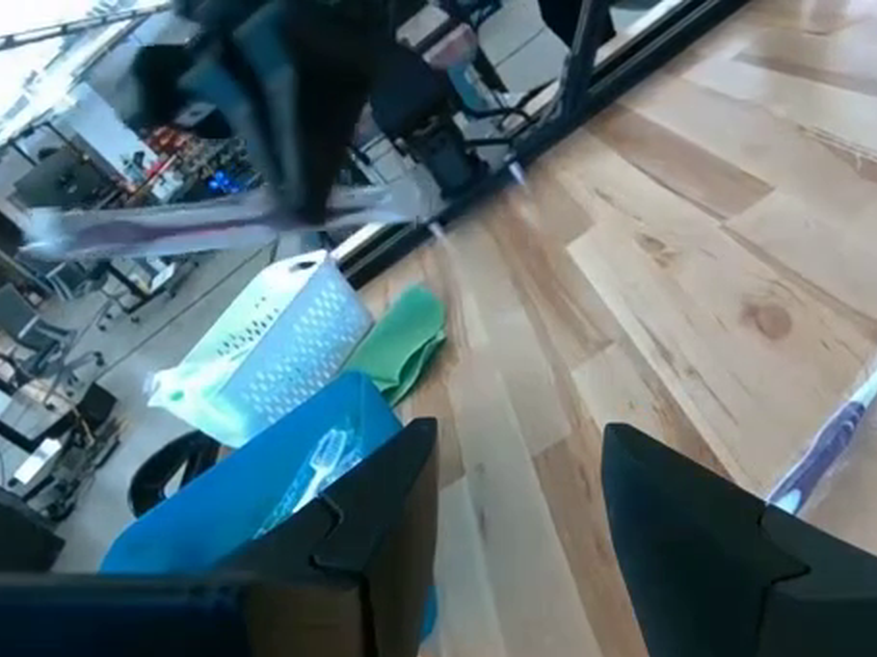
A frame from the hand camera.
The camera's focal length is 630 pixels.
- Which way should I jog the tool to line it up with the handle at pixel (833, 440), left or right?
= right
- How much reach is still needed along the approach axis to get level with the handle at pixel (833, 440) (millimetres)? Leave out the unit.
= 136
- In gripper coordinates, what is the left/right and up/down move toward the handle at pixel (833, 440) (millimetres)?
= right by 143 and down by 68
